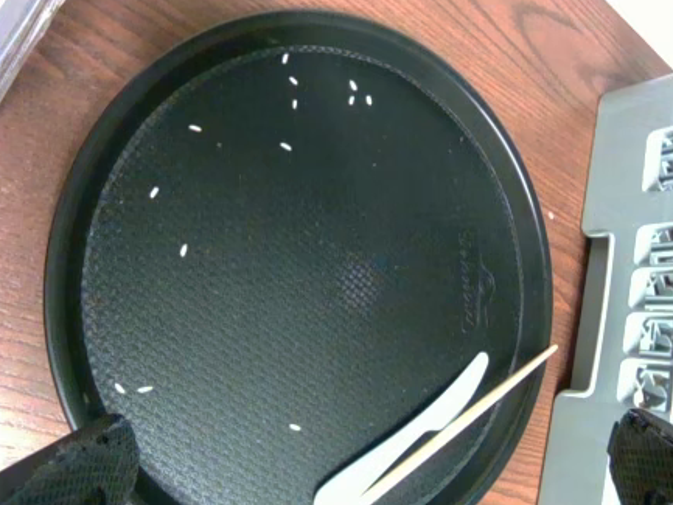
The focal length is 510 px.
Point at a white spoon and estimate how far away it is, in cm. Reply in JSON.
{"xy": [356, 477], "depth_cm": 32.7}
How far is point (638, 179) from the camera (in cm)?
45.7
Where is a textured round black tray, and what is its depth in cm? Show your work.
Position in the image: (297, 254)
Edge pixels: (74, 425), (480, 100)
Apparent size = sqrt((480 - 74)^2 + (425 - 100)^2) = 520 px
Physical size: about 34.0 cm
Distance from the camera = focal length * physical size / apparent size = 510 * 34.0 / 520 = 33.3 cm
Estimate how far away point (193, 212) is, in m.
0.287
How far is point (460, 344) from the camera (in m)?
0.391
